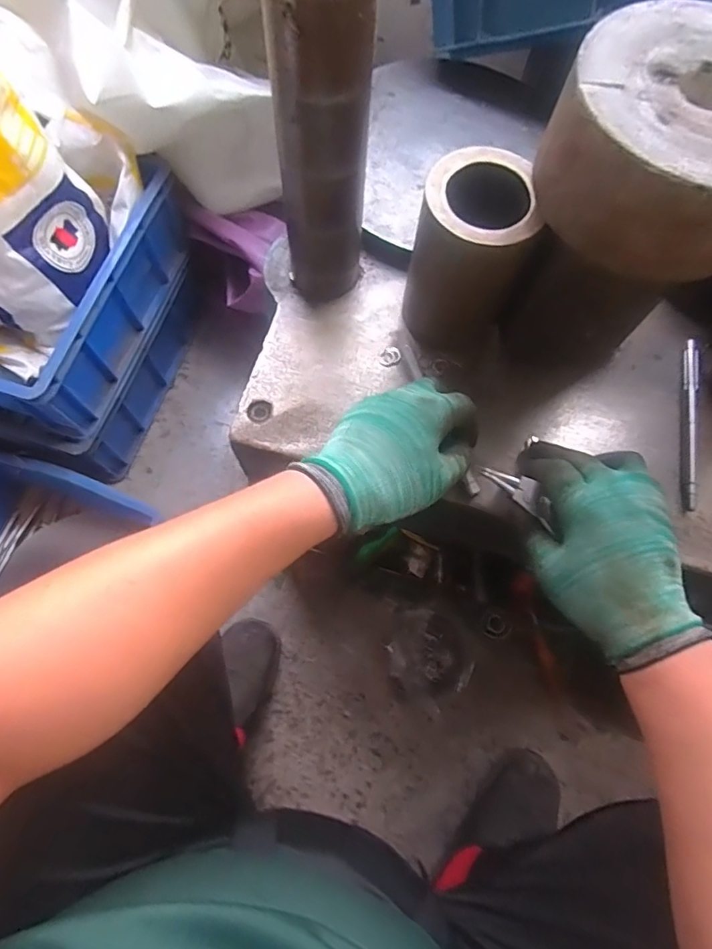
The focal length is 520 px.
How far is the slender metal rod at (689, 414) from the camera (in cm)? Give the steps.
Endpoints: (691, 338), (688, 513)
Real size ≈ 15.5 cm
Size in pixels = √((691 − 688)² + (513 − 338)²) = 175 px
Depth = focal length × real size ÷ size in pixels = 520 × 15.5 ÷ 175 = 46.1 cm
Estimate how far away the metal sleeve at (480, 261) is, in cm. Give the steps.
Endpoints: (493, 147), (453, 352)
Real size ≈ 16.7 cm
Size in pixels = √((493 − 453)² + (352 − 147)²) = 209 px
Depth = focal length × real size ÷ size in pixels = 520 × 16.7 ÷ 209 = 41.6 cm
